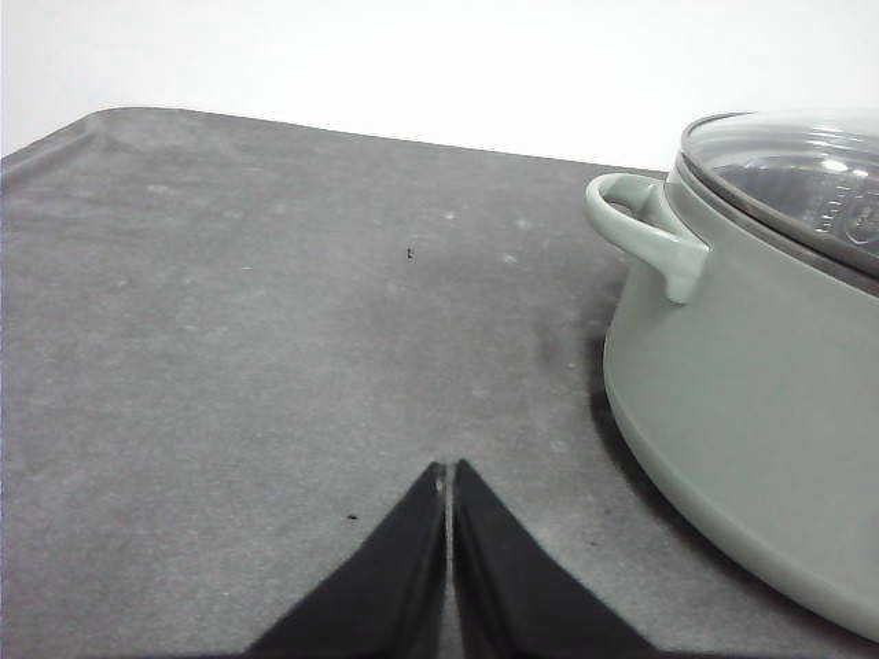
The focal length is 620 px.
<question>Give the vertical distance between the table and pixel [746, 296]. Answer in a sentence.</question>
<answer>Its height is 0.119 metres.</answer>
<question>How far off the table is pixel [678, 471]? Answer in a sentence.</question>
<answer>Its height is 0.039 metres.</answer>
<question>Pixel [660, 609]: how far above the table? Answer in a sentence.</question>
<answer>Its height is 0.000 metres.</answer>
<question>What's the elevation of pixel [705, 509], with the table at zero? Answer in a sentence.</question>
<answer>It's 0.034 metres up.</answer>
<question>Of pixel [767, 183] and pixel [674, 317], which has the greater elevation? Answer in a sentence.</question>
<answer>It's pixel [767, 183].</answer>
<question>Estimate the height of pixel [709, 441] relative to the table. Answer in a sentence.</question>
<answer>Its height is 0.062 metres.</answer>
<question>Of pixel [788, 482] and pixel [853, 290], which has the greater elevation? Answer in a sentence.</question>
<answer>It's pixel [853, 290].</answer>
